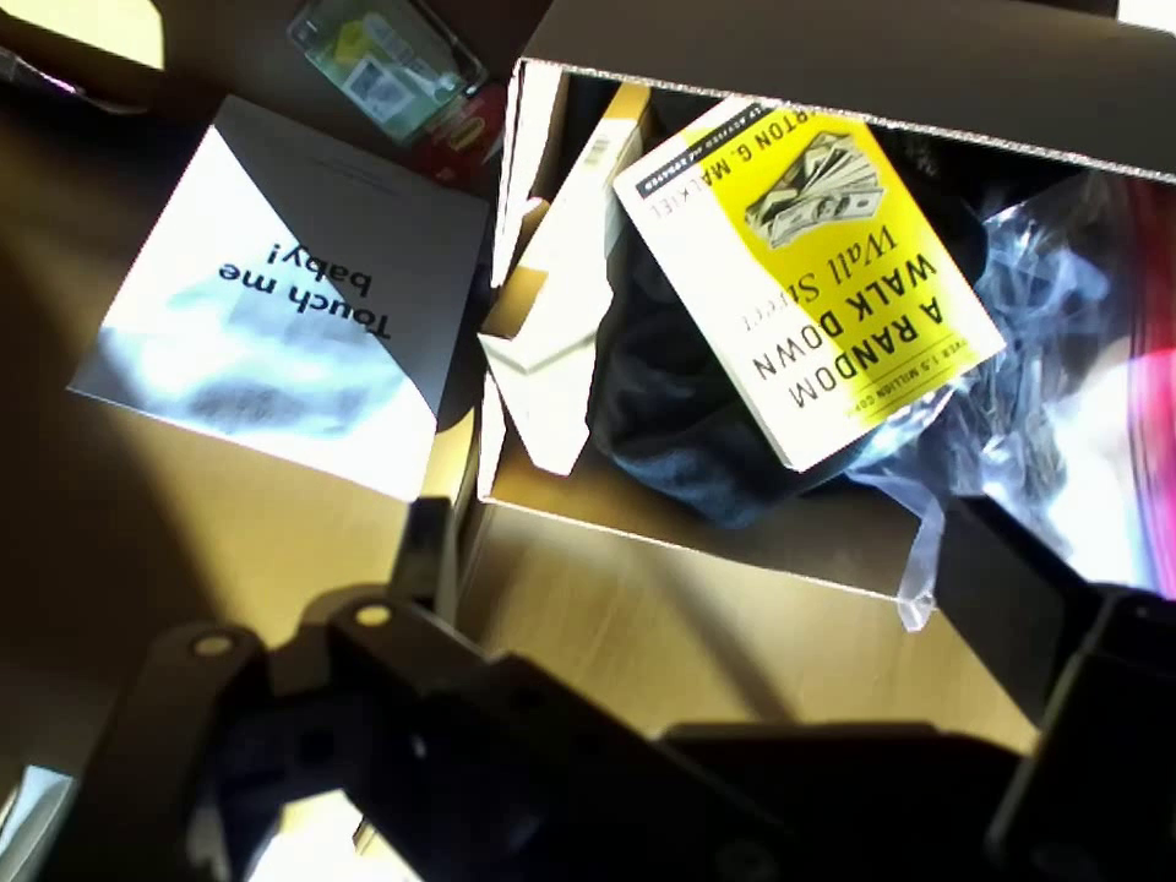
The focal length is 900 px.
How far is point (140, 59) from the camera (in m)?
0.729
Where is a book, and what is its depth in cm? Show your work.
Pixel: (826, 295)
Opposite edges: (711, 109), (899, 410)
Apparent span = sqrt((899 - 711)**2 + (410 - 109)**2) = 355 px
Actual span ~ 21.0 cm
Distance from the camera = focal length * actual span / apparent span = 900 * 21.0 / 355 = 53.2 cm
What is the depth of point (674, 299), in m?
0.616
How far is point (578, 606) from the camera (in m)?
0.644
